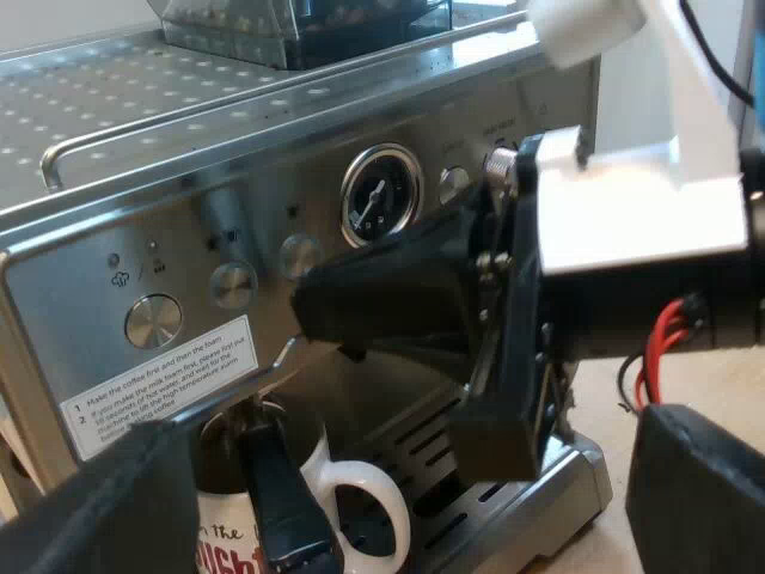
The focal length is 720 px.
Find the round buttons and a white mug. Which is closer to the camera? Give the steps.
Round buttons: at (298, 255), depth ~ 27.5 cm
White mug: at (341, 478), depth ~ 36.6 cm
Depths: 27.5 < 36.6
Answer: round buttons
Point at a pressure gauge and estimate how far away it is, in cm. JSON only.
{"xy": [379, 195], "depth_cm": 29.5}
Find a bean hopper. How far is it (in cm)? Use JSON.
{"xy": [298, 25], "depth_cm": 31.6}
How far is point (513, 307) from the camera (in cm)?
18.4
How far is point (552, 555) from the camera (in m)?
0.479
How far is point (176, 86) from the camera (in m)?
0.310
